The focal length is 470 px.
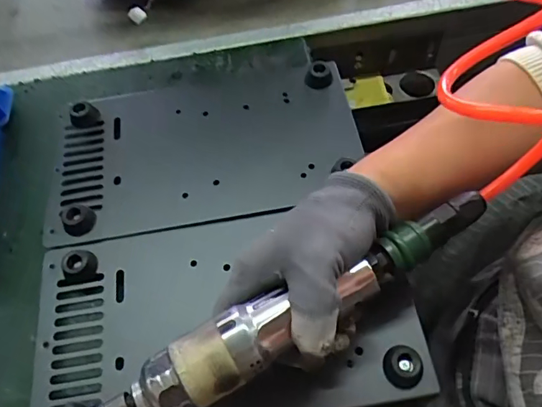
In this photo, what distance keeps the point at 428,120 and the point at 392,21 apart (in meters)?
0.215

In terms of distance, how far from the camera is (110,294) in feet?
1.148

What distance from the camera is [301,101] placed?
43.3 centimetres

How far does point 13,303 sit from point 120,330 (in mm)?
95

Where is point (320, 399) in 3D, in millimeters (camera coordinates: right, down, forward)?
(32, 127, 308)

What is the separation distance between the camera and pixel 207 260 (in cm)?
35.7

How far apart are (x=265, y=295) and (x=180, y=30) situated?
349mm

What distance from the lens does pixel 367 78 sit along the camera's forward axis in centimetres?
55.1

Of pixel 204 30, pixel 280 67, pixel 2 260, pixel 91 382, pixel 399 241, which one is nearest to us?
pixel 399 241

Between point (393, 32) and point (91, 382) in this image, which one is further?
point (393, 32)

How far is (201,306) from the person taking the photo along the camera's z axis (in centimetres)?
34.1

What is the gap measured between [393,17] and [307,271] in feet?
1.181

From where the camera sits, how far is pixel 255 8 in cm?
54.2

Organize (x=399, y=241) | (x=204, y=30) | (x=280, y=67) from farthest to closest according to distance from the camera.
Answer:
(x=204, y=30) > (x=280, y=67) > (x=399, y=241)

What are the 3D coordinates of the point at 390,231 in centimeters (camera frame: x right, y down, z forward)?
(7.5, 1.8, 29.6)

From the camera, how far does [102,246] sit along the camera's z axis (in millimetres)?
368

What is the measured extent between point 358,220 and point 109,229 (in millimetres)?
207

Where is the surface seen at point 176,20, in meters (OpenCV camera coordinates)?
(-0.104, -0.201, 0.519)

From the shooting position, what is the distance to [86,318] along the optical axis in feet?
1.124

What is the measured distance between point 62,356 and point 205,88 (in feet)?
0.860

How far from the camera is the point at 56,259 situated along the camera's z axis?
1.193 feet

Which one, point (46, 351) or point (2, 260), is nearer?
point (46, 351)

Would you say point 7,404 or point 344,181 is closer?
point 344,181
